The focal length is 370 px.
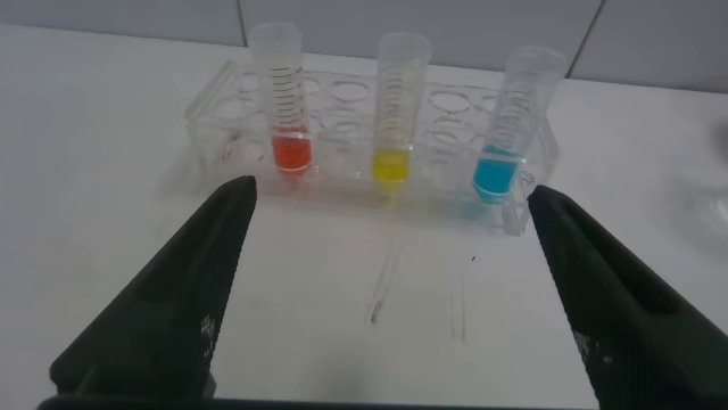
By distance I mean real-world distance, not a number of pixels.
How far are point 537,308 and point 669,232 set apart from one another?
0.460 feet

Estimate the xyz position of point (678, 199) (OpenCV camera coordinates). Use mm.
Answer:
(265, -8, 305)

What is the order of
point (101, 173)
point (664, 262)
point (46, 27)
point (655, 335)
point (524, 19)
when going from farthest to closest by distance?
point (46, 27) → point (524, 19) → point (101, 173) → point (664, 262) → point (655, 335)

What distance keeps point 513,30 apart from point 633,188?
0.217m

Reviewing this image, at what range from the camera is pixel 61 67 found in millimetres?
440

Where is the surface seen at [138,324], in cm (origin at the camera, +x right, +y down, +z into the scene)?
(-4.2, 2.2, 6.9)

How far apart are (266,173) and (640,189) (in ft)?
1.029

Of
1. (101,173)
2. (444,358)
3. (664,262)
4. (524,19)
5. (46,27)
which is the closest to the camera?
(444,358)

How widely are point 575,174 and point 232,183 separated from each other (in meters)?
0.311

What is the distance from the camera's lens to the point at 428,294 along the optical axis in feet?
0.781

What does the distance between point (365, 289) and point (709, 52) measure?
47.1cm

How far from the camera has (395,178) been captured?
0.919ft

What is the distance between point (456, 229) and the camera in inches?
10.81

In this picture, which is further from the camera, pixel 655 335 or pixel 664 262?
pixel 664 262

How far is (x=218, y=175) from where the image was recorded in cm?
31.2

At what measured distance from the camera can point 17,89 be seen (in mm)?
407

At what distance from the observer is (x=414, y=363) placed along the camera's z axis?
20.7cm

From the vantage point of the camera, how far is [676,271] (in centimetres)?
25.6

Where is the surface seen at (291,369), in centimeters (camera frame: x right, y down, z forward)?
(-3.9, 8.9, 20.5)

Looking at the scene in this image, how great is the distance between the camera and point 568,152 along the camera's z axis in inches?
13.60

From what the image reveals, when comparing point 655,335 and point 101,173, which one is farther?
point 101,173

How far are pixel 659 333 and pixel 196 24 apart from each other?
532 millimetres

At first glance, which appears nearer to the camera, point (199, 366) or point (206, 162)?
point (199, 366)
